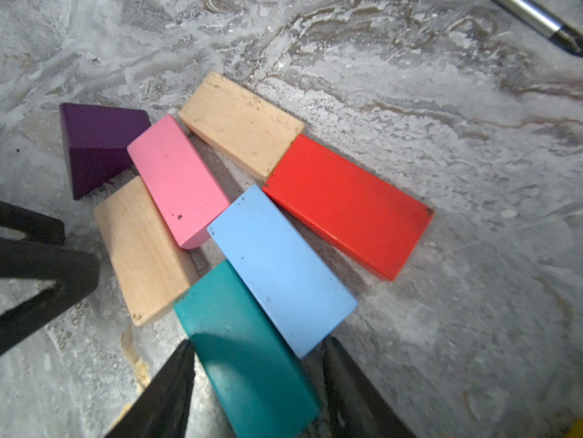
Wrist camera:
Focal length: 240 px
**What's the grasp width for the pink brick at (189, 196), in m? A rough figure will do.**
0.03 meters

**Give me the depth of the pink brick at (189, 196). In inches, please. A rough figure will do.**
4 inches

